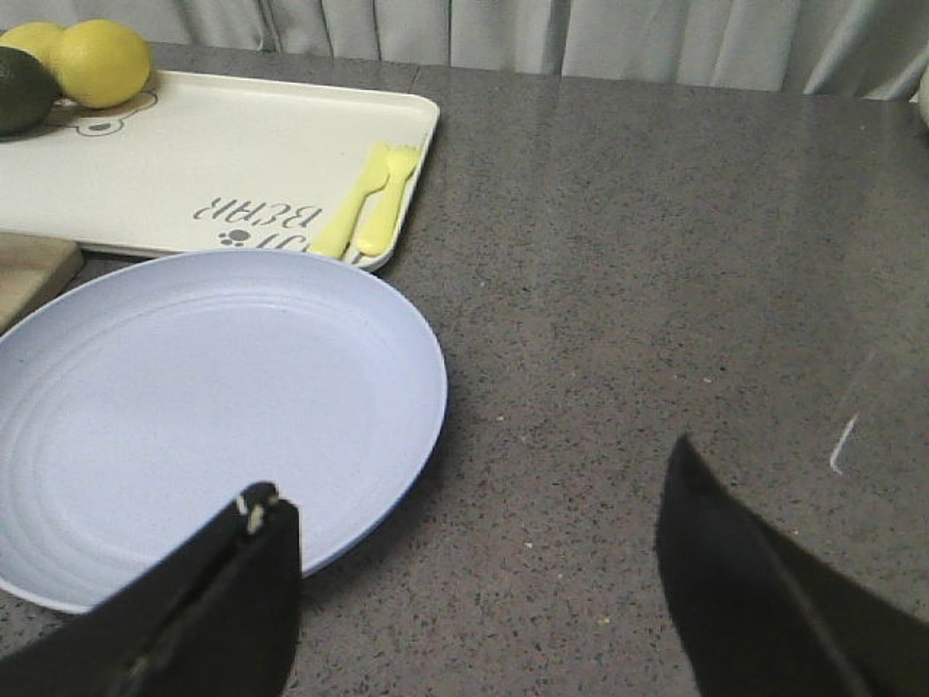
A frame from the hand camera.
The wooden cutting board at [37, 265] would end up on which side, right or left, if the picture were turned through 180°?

right

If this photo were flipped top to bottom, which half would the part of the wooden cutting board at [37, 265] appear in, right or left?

left

